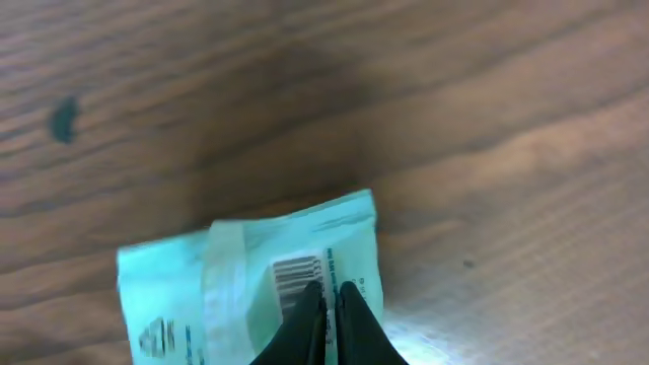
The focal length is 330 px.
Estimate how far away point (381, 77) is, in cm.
11.5
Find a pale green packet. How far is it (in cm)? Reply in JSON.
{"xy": [243, 293], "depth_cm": 9.6}
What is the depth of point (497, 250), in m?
0.113
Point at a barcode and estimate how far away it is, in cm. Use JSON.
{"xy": [297, 276], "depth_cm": 9.7}
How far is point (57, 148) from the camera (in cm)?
11.1
